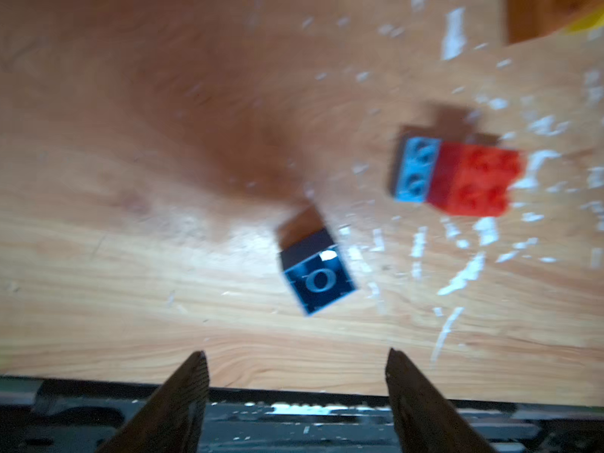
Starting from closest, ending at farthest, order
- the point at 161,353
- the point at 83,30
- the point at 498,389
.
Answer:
the point at 83,30 → the point at 161,353 → the point at 498,389

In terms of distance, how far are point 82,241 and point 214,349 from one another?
96 mm

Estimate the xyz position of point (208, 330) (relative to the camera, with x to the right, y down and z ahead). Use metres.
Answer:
(-0.058, 0.061, 0.159)

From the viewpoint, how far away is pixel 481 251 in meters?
0.18

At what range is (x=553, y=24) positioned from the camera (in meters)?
0.11

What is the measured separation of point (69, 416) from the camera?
0.532 ft

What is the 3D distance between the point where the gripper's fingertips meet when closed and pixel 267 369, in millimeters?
97

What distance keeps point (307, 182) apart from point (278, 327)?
0.301 feet

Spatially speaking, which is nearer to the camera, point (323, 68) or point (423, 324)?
point (323, 68)

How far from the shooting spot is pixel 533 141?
0.15m

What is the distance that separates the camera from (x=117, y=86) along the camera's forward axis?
0.10 meters

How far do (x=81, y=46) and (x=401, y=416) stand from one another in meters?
0.17

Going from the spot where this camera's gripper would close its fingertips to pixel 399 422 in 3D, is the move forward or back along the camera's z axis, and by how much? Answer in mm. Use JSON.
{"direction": "back", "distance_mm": 17}

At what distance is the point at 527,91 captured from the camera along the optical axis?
0.465 ft

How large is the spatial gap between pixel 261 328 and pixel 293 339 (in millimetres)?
24

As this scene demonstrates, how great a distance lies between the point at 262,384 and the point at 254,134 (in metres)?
0.16

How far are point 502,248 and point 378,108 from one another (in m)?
0.13

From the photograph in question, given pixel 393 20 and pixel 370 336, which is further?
pixel 370 336

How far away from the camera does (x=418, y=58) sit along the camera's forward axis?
12.4 cm

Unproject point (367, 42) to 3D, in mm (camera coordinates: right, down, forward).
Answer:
(30, -81, 117)

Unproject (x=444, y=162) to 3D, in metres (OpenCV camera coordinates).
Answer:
(0.072, -0.031, 0.130)

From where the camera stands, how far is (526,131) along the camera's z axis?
5.94 inches

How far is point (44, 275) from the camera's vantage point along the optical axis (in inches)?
4.99

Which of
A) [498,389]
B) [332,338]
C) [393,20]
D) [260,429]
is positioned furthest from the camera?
[498,389]

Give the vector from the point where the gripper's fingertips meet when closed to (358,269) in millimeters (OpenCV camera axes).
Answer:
(39, -22, 67)

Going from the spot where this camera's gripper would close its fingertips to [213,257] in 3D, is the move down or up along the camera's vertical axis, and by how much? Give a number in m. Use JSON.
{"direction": "up", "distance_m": 0.032}

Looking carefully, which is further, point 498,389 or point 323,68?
point 498,389
